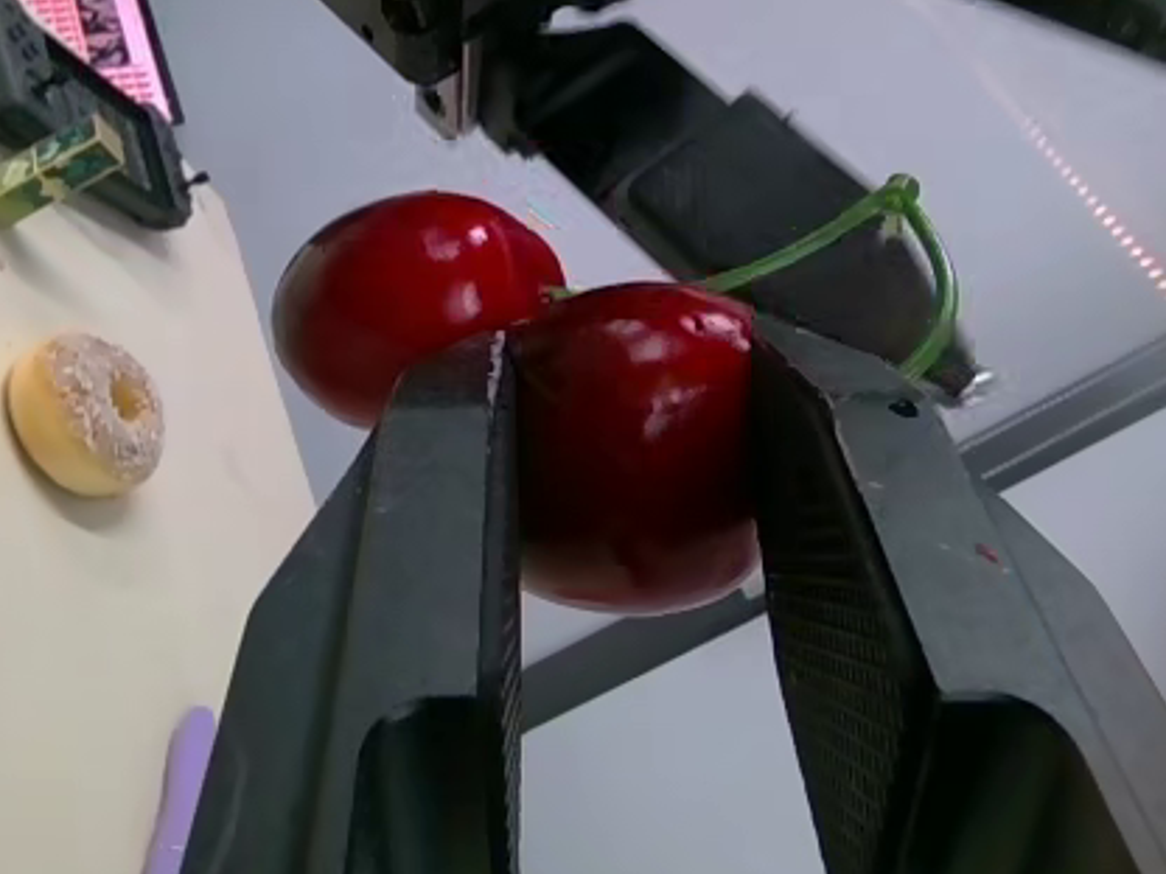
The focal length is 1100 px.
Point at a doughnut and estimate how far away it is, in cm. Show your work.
Position in the image: (88, 415)
Edge pixels: (50, 339), (125, 490)
Span in pixels = √((125 − 50)² + (490 − 339)²) = 169 px
Real span ≈ 7.2 cm
Depth = focal length × real span / span in pixels = 1100 × 7.2 / 169 = 46.9 cm
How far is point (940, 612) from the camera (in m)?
0.06
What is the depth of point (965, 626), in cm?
6.1
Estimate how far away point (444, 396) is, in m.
0.08
